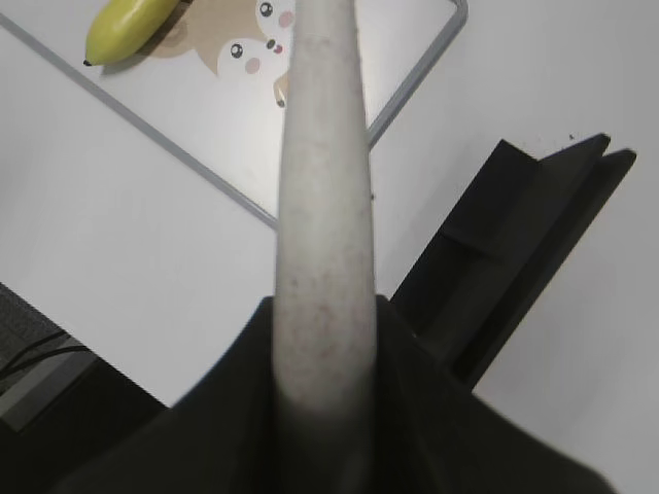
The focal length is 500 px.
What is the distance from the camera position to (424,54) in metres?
0.372

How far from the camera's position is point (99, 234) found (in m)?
0.408

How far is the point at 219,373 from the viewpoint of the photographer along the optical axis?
0.084 metres

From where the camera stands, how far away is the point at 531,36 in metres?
0.369

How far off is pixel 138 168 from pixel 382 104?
0.198 m

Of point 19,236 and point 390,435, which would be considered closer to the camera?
point 390,435

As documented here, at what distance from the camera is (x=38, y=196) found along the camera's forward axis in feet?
1.359

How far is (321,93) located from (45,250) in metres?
0.399

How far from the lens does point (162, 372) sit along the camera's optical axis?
0.404 metres

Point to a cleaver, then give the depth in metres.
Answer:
(321, 185), 0.086 metres

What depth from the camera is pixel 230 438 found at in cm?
6.6

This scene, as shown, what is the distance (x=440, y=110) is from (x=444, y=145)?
0.026 metres

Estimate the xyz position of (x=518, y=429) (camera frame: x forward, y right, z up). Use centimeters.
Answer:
(6.9, 2.5, -2.7)

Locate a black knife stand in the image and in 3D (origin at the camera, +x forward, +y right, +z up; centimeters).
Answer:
(515,237), at (28.0, 10.1, -0.5)

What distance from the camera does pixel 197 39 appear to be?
39.4cm

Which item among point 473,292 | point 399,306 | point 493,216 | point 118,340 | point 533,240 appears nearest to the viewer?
point 533,240

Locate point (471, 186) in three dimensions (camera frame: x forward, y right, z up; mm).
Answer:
(372, 103, 30)

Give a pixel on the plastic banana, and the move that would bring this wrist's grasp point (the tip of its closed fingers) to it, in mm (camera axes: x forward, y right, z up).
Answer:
[127,27], offset (249, -147, 171)

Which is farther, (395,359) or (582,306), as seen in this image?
(582,306)

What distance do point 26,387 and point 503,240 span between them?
783mm
